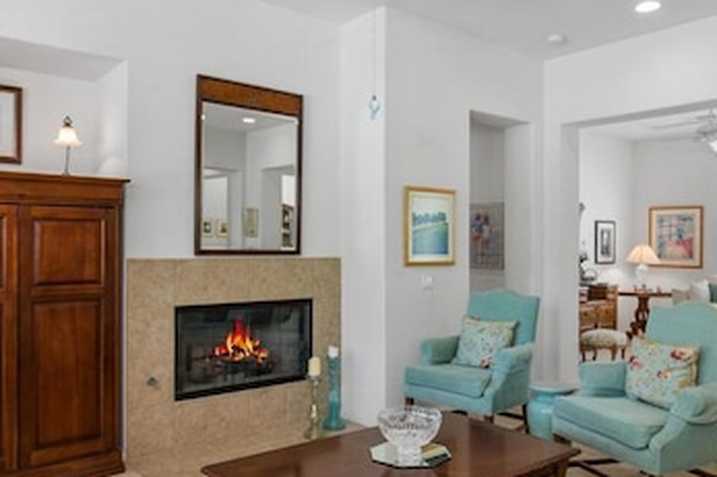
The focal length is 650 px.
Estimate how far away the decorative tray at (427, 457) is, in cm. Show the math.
Endpoints: (369, 455), (451, 456)
Real size: about 32.4 cm
Size in pixels = sqrt((451 - 369)^2 + (456 - 455)^2) = 82 px
Depth = focal length * real size / size in pixels = 650 * 32.4 / 82 = 256.8 cm
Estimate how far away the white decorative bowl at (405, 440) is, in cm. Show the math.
Endpoints: (377, 425), (441, 425)
Real size: about 25.5 cm
Size in pixels = 441 - 377 = 64 px
Depth = focal length * real size / size in pixels = 650 * 25.5 / 64 = 259.0 cm
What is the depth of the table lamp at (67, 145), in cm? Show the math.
Endpoints: (68, 115), (63, 174)
Real size: about 36.0 cm
Size in pixels = sqrt((68 - 63)^2 + (174 - 115)^2) = 59 px
Depth = focal length * real size / size in pixels = 650 * 36.0 / 59 = 396.6 cm
